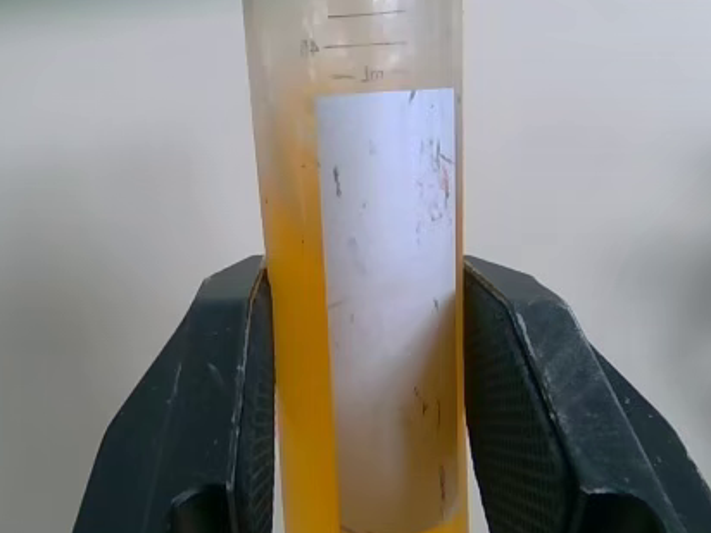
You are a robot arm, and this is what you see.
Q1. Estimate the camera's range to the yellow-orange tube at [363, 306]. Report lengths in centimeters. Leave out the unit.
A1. 8.3

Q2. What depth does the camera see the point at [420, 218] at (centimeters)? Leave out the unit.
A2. 8.2

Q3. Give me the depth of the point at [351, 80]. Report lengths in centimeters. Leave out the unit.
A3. 7.8

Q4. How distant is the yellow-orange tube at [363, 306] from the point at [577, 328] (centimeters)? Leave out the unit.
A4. 2.4

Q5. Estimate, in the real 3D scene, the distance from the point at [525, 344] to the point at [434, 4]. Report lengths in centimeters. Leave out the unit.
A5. 4.1

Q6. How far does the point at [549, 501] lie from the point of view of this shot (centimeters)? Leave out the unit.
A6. 6.5

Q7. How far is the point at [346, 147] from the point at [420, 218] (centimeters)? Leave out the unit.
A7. 1.2

